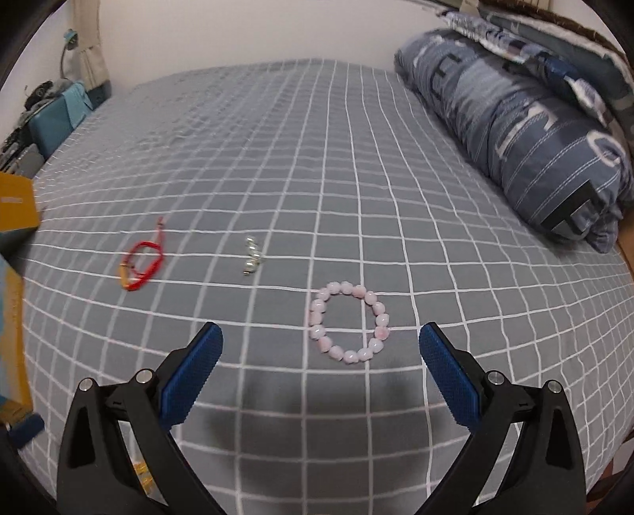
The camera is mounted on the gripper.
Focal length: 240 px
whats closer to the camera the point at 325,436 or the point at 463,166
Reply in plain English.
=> The point at 325,436 is nearer.
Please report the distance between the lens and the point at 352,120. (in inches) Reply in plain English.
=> Estimated at 19.9 in.
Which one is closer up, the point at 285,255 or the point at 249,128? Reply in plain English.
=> Going with the point at 285,255.
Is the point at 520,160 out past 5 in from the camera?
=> Yes.
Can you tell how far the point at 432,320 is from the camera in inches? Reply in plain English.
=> Approximately 8.0 in.
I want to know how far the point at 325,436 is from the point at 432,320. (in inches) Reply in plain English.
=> About 5.3 in.
